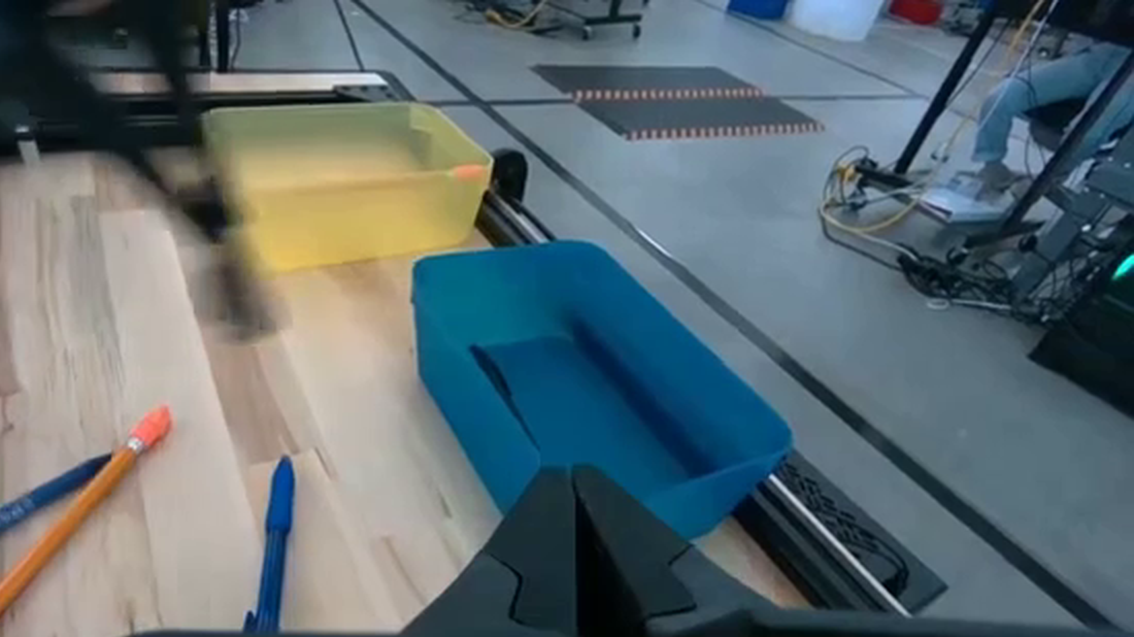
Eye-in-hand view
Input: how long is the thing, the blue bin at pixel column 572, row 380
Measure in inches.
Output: 8.0 inches
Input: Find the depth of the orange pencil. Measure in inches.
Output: 12.9 inches
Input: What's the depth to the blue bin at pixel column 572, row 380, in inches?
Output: 16.2 inches
